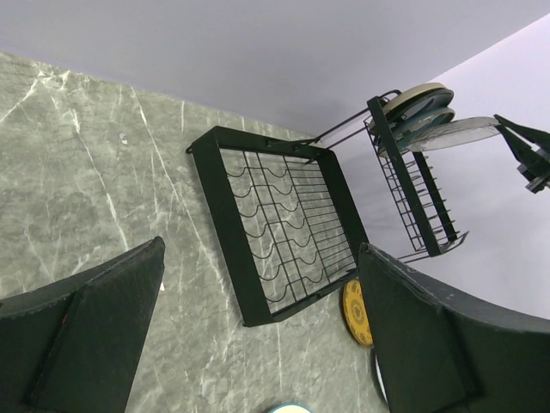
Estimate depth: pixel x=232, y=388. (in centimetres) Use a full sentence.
From the lens, pixel x=232, y=388 is about 42.8 cm away.
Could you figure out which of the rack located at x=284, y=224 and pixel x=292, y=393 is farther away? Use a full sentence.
In terms of distance to the camera, between the rack located at x=284, y=224 and pixel x=292, y=393 the larger belongs to the rack located at x=284, y=224.
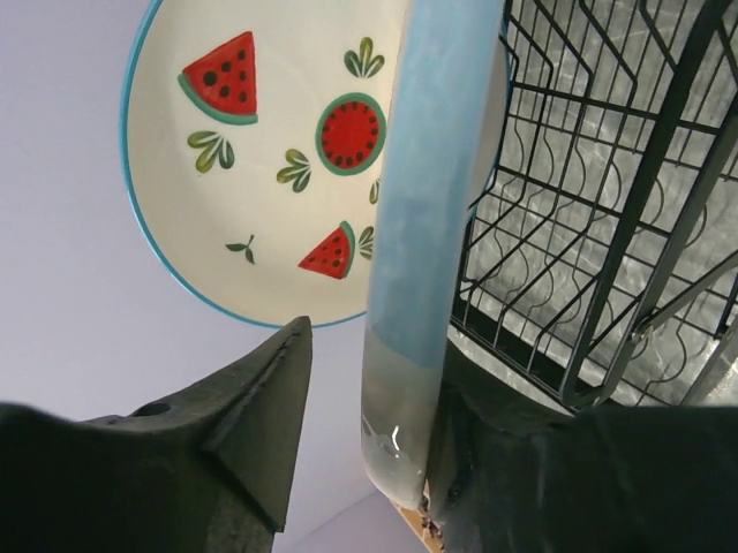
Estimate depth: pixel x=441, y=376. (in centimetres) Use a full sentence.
From the lens, pixel x=441, y=376 is about 9.3 cm away.
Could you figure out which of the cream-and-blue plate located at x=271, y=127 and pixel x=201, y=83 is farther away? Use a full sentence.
In terms of distance to the camera, between the cream-and-blue plate located at x=271, y=127 and pixel x=201, y=83 the larger belongs to the cream-and-blue plate located at x=271, y=127.
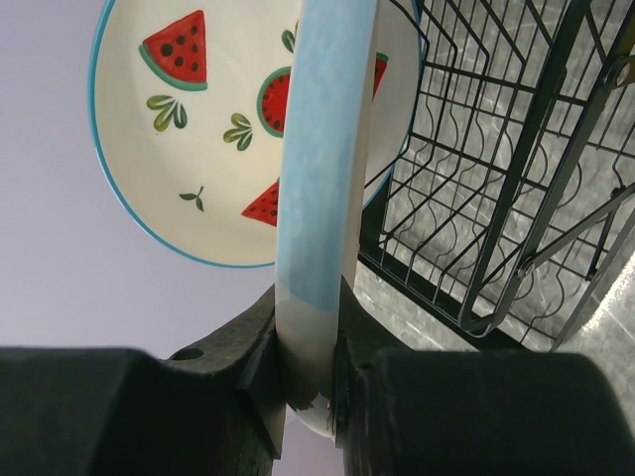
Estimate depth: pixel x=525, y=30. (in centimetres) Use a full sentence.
From the lens, pixel x=525, y=30 is about 37.3 cm away.
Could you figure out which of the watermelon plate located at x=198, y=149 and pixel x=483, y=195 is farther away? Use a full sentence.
In terms of distance to the camera, between the watermelon plate located at x=198, y=149 and pixel x=483, y=195 the larger belongs to pixel x=483, y=195.
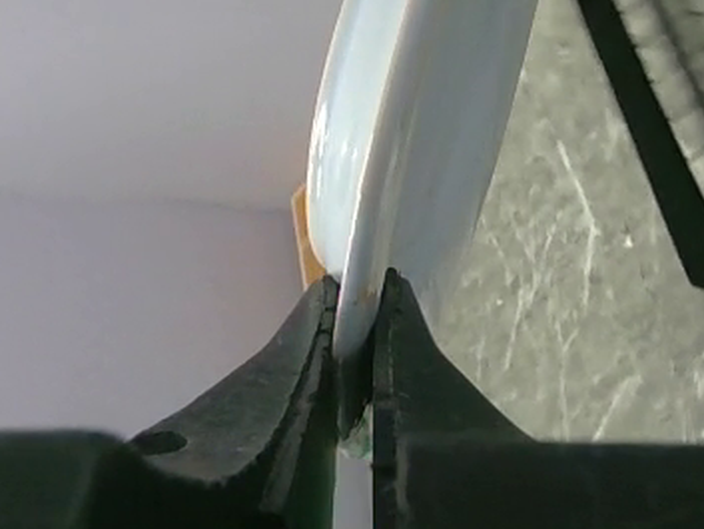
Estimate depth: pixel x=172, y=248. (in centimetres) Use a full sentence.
From the lens, pixel x=172, y=248 is about 107.9 cm away.
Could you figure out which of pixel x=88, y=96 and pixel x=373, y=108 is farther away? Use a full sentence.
In terms of distance to the camera, between pixel x=88, y=96 and pixel x=373, y=108 the larger belongs to pixel x=88, y=96.
